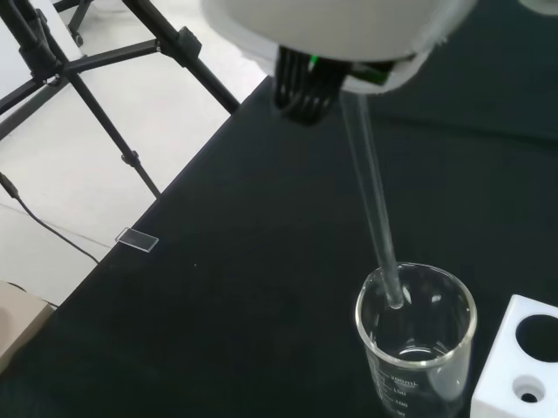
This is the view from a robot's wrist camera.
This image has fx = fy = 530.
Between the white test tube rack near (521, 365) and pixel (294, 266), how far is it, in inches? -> Just about 8.8 in.
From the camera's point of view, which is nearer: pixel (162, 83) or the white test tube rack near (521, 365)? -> Pretty sure it's the white test tube rack near (521, 365).
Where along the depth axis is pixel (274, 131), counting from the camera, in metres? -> 0.613 m.
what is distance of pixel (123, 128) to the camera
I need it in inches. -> I'd estimate 79.7 in.
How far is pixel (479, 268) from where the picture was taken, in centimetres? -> The depth is 43.0 cm.
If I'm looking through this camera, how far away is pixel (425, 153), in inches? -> The camera is 21.0 in from pixel (425, 153).
